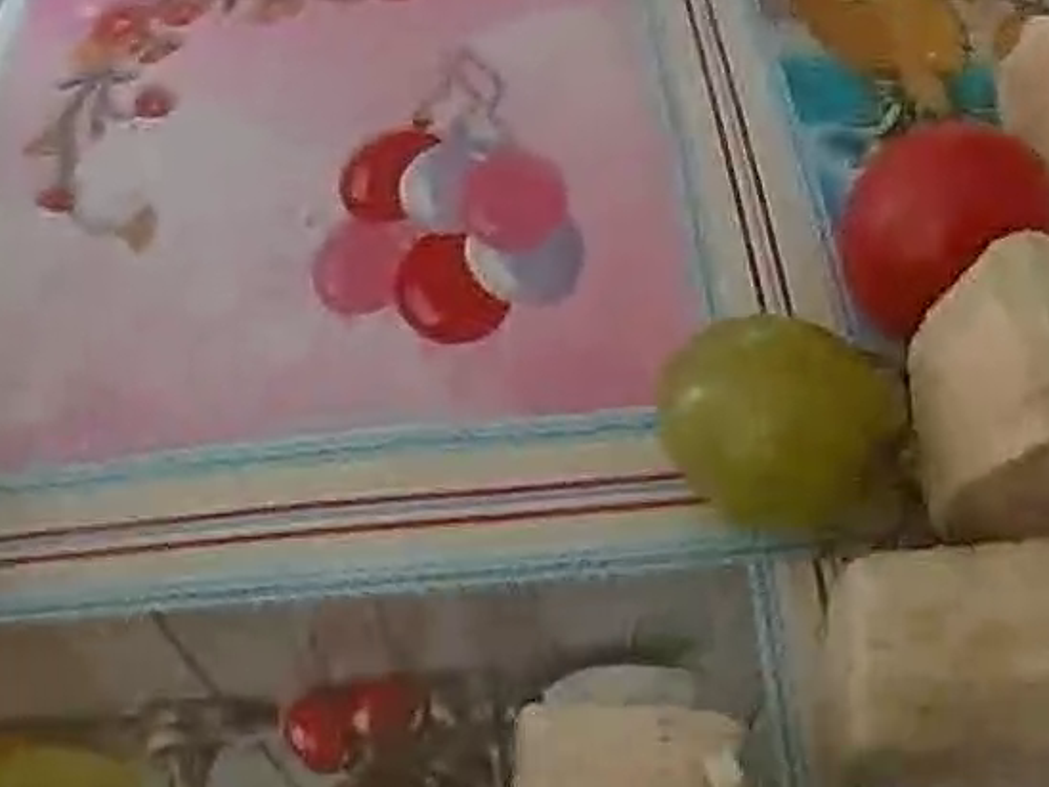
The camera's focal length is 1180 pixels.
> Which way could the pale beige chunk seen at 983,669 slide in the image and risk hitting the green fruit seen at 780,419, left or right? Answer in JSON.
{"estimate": "left"}
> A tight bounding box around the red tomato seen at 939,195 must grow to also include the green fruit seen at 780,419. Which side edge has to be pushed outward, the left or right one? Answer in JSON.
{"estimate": "left"}
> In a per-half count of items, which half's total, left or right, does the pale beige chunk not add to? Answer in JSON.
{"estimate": "left"}
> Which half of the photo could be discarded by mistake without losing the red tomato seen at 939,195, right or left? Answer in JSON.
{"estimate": "left"}
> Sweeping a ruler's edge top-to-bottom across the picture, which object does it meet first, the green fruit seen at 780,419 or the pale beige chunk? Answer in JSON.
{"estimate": "the green fruit"}
